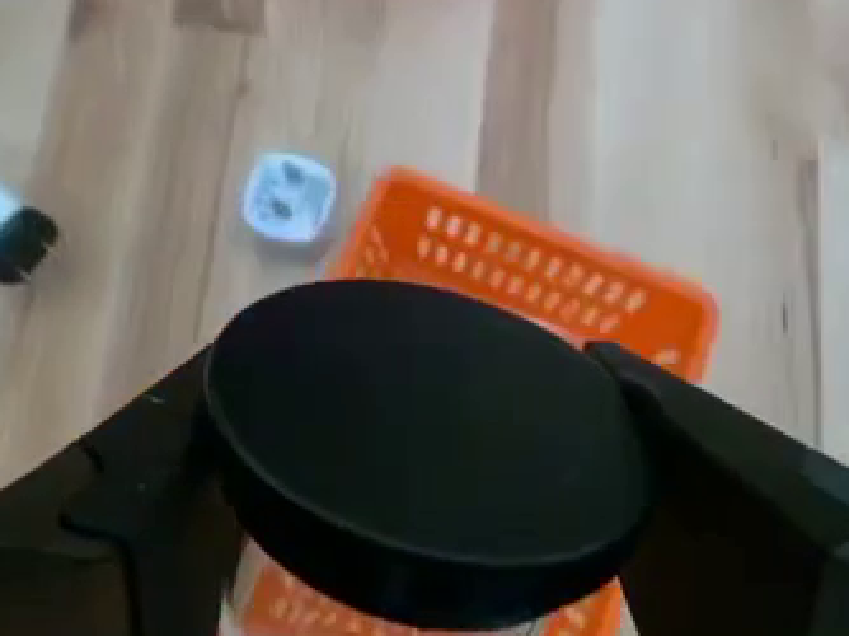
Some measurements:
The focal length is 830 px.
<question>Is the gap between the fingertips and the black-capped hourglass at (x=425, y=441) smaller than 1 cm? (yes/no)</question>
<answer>no</answer>
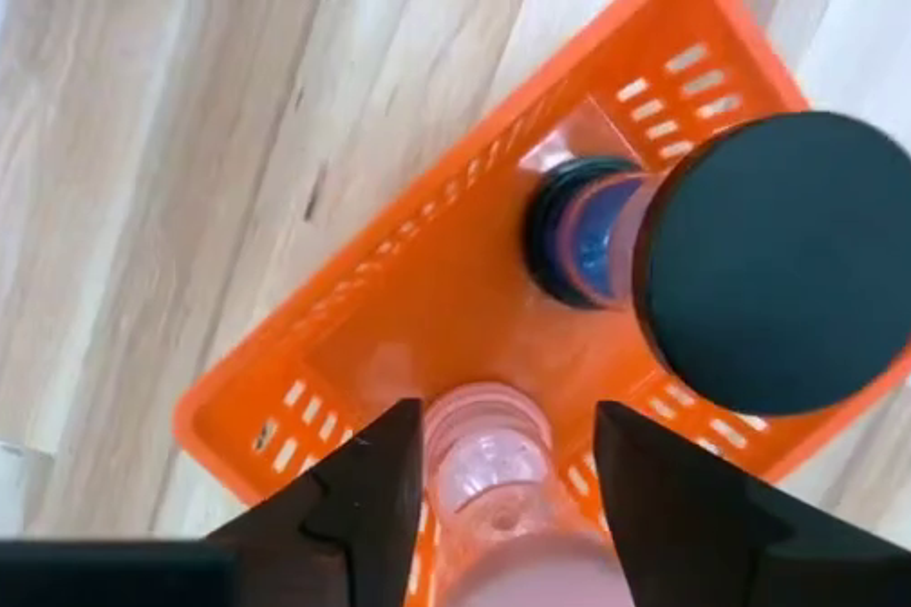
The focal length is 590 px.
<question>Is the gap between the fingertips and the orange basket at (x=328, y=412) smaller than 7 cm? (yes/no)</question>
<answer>no</answer>
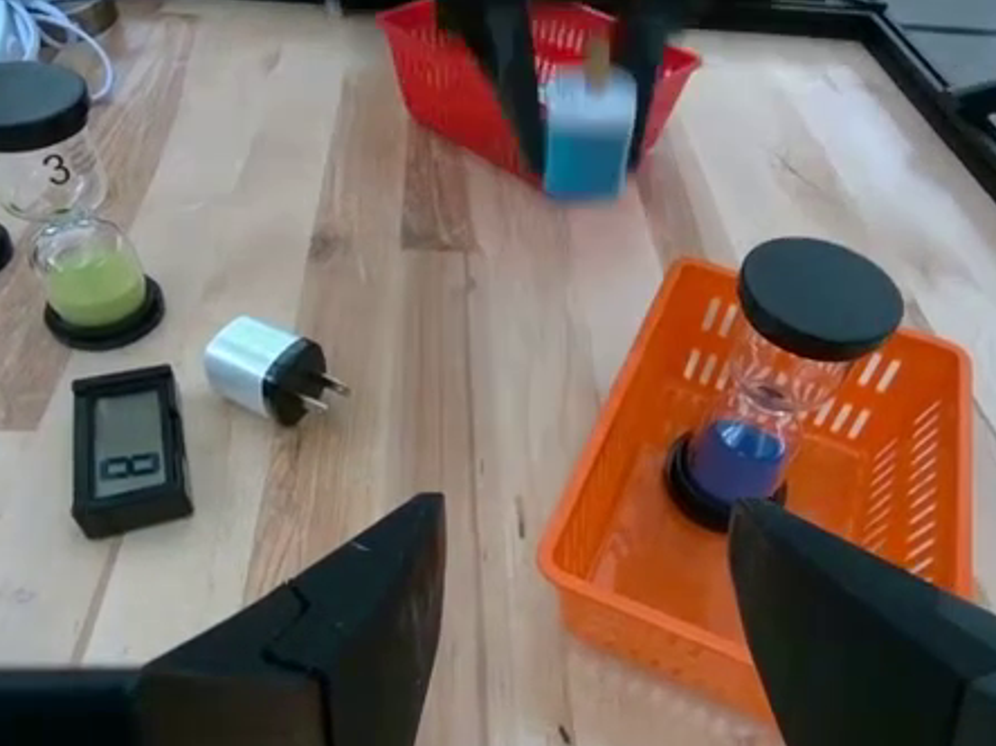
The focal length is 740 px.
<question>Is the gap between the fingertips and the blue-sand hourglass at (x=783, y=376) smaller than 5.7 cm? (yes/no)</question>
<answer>no</answer>
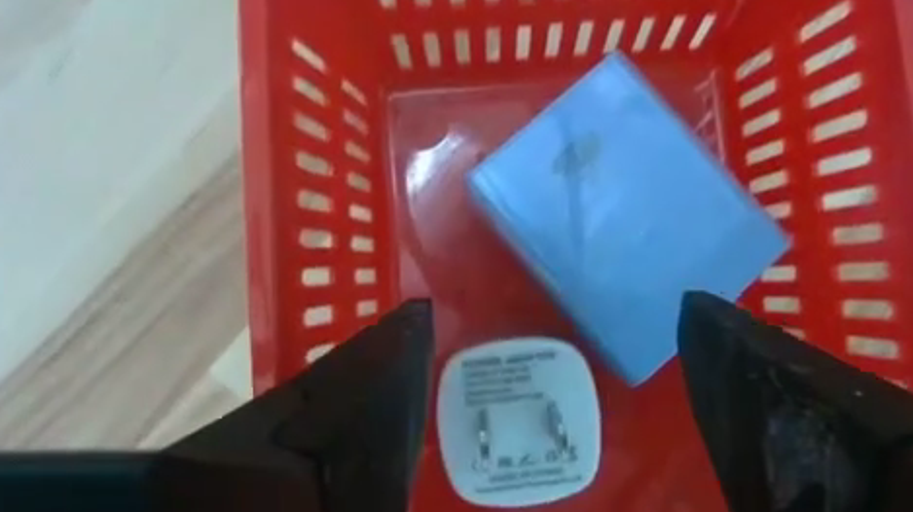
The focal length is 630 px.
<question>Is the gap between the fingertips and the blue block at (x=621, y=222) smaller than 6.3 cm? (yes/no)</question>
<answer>yes</answer>
